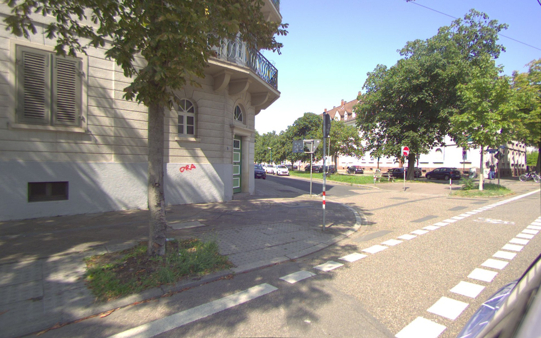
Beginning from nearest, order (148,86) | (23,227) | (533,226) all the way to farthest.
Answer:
(148,86), (23,227), (533,226)

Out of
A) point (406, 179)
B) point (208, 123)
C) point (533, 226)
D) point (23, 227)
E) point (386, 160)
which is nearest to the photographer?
point (23, 227)

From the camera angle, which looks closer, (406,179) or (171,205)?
(171,205)

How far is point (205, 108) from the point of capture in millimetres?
9549

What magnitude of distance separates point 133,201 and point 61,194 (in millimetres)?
1670

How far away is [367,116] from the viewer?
27.4m

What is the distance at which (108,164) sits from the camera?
746cm

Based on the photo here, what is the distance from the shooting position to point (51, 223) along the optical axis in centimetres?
611

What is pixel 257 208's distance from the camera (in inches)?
361

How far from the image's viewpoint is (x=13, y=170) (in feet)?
20.5

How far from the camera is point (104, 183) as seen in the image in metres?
7.38

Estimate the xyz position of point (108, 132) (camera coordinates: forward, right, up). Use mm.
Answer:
(7486, -4226, 855)

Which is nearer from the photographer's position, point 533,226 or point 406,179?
point 533,226

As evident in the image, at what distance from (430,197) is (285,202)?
25.5 ft

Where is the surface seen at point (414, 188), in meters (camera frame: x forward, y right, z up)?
(18.96, 9.98, -1.44)

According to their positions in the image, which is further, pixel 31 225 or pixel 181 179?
pixel 181 179

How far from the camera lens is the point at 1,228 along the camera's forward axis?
5662mm

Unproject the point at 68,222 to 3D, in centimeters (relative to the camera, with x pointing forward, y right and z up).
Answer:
(623, -442, -121)

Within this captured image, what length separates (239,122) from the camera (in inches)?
440

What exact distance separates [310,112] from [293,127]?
3.67 meters

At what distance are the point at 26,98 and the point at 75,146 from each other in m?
1.38

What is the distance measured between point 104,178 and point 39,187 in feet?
4.45

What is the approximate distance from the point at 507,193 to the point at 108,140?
63.1ft
